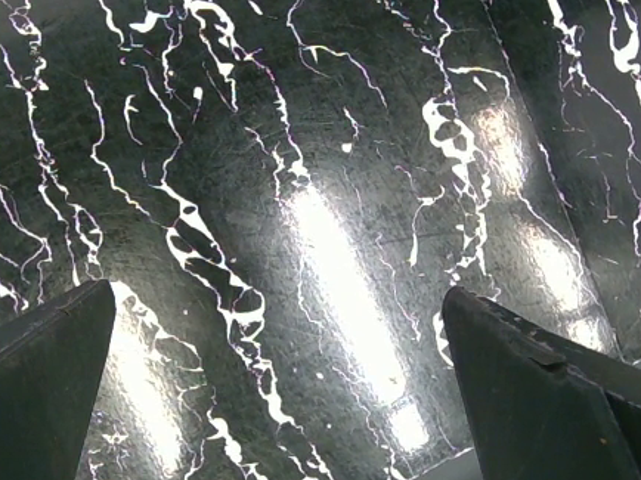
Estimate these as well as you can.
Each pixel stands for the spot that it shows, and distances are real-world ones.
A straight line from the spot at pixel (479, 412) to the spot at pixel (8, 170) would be 27.8 centimeters long.
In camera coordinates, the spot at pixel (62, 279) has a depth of 30.8 centimeters.
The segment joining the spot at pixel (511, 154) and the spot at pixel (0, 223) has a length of 29.7 centimeters.
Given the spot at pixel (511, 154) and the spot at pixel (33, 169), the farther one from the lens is the spot at pixel (511, 154).
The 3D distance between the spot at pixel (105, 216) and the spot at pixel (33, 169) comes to 4.6 centimeters.
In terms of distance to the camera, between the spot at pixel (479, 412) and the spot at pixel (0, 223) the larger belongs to the spot at pixel (0, 223).
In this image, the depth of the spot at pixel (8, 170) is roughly 30.1 centimeters.
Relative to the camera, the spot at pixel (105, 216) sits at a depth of 31.1 centimeters.
